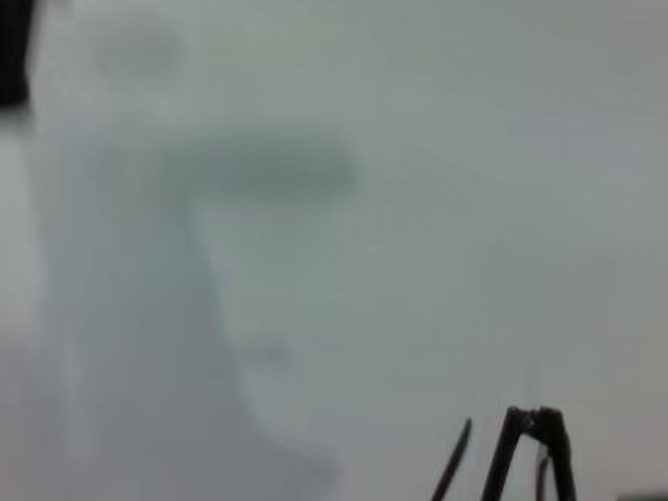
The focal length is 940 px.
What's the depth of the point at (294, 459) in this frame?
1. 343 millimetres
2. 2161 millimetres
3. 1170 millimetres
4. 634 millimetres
1. 343 millimetres
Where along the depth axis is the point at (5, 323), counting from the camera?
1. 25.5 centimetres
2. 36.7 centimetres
2. 36.7 centimetres
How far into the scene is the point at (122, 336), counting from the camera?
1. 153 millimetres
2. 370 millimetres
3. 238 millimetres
2. 370 millimetres
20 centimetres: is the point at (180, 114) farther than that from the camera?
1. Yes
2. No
1. Yes
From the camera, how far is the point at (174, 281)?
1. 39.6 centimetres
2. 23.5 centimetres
1. 39.6 centimetres
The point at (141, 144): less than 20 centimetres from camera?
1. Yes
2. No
2. No
